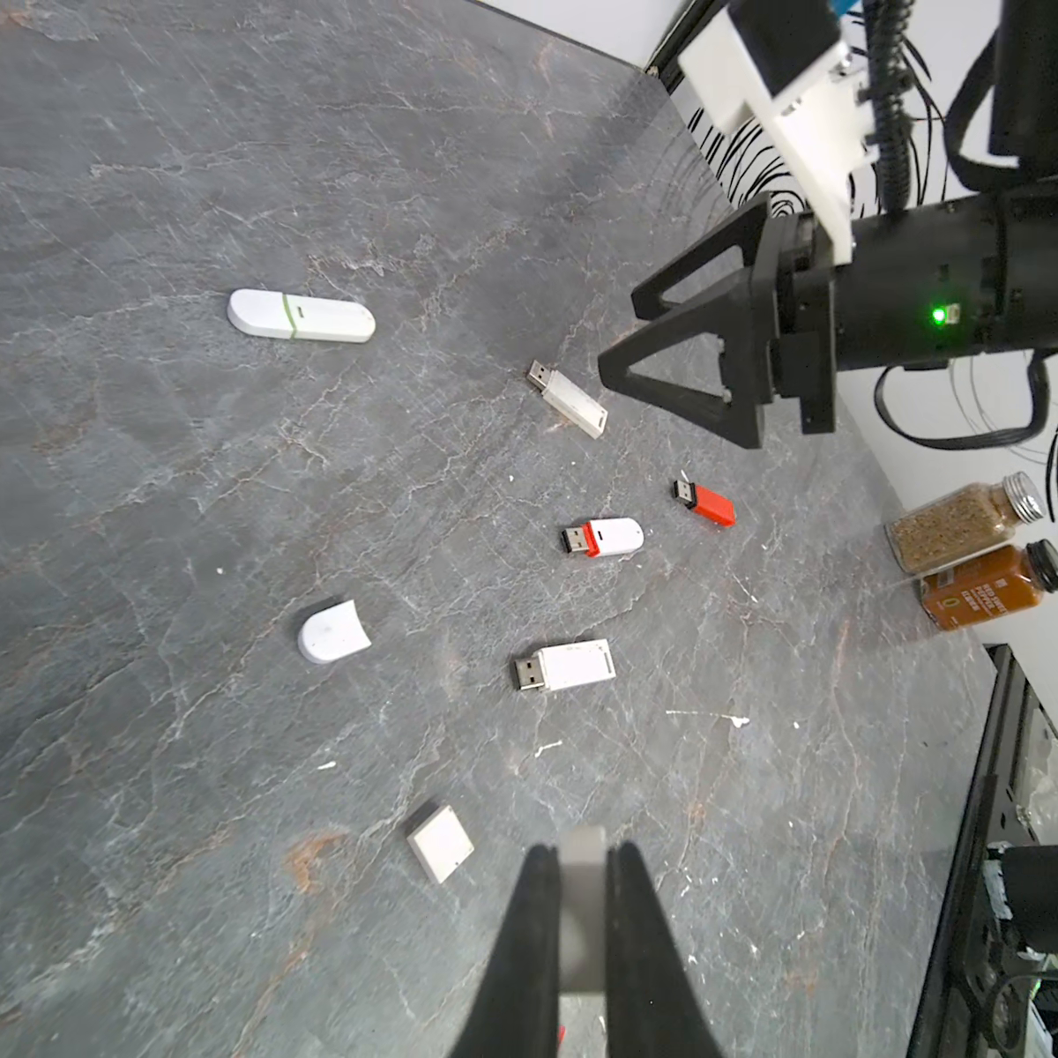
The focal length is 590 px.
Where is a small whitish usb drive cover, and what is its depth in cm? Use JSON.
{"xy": [271, 314], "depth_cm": 24.1}
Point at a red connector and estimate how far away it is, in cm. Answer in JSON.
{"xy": [711, 504], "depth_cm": 39.0}
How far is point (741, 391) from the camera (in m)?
0.242
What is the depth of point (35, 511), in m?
0.177
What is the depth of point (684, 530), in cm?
37.5
